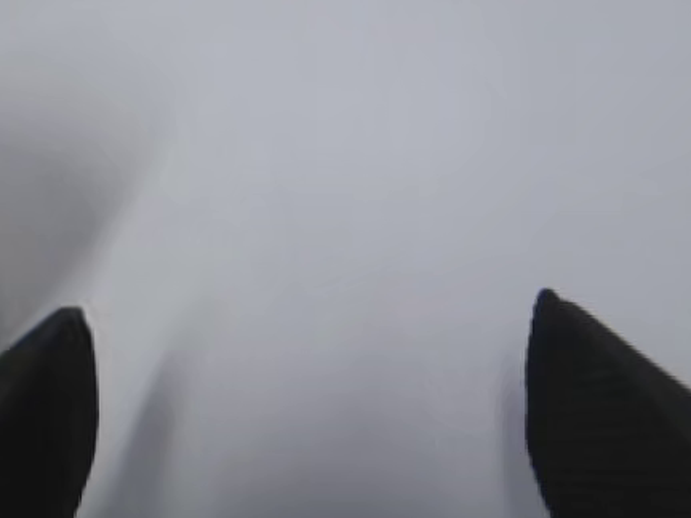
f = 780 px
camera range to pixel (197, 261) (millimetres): 185
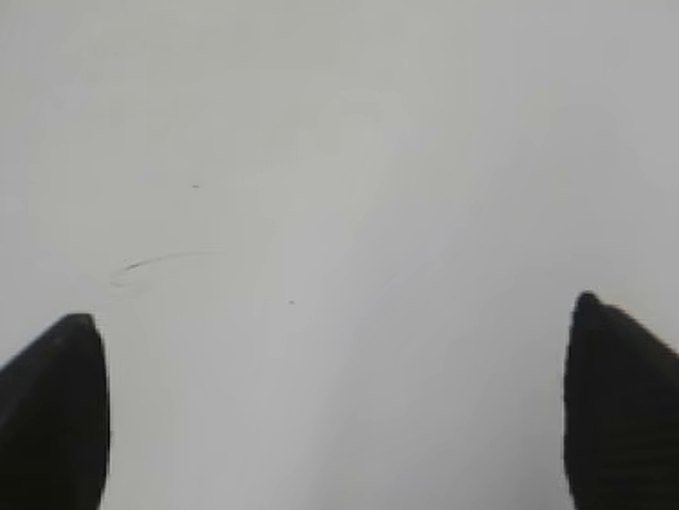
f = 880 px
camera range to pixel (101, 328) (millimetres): 363
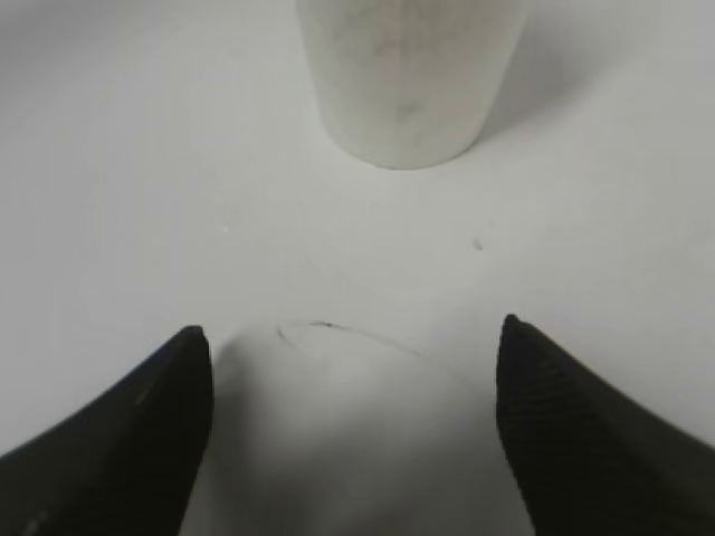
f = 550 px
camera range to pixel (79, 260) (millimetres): 151
